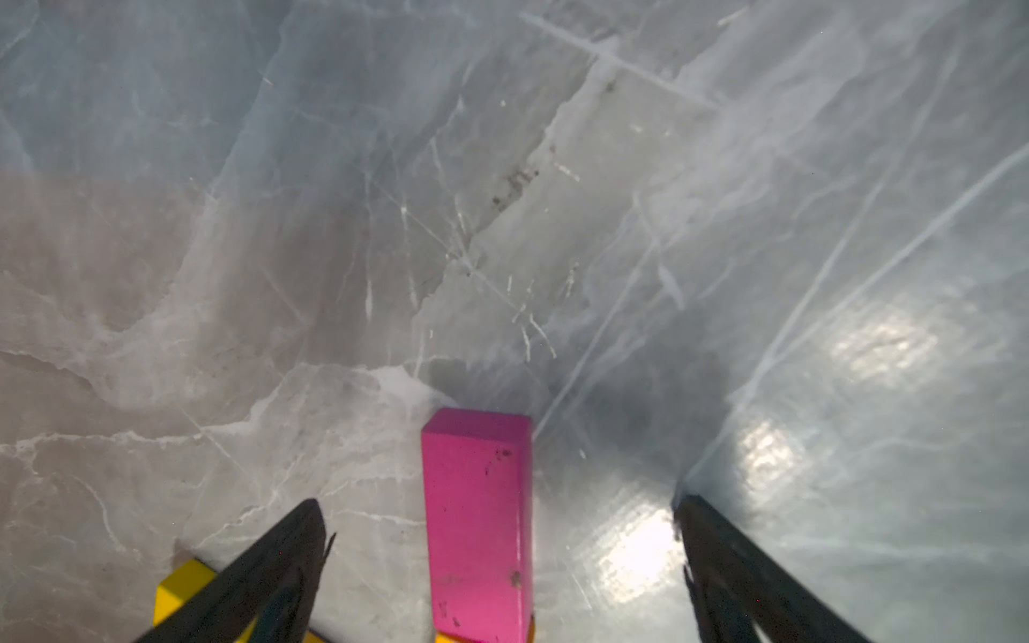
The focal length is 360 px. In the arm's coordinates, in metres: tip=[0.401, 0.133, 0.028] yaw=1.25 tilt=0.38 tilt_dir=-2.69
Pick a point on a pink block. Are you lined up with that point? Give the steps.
Pink block: at (477, 447)
Where the gripper would land: (508, 514)
Error right in the image ≈ -0.009 m
Error up in the image ≈ 0.017 m
Image right, in the arm's axes = (cos(yaw), sin(yaw)) = (cos(1.25), sin(1.25)) = (0.315, 0.949)
Image up, in the arm's axes = (-sin(yaw), cos(yaw)) = (-0.949, 0.315)
Move = error right × image right + error up × image up = -0.009 × (0.315, 0.949) + 0.017 × (-0.949, 0.315) = (-0.019, -0.003) m
Target = tip + move = (0.401, 0.133) + (-0.019, -0.003) = (0.382, 0.130) m
Distance to move = √((-0.019)² + (-0.003)²) = 0.019 m
Lined up (within 0.02 m)? 0.019 < 0.02, so yes
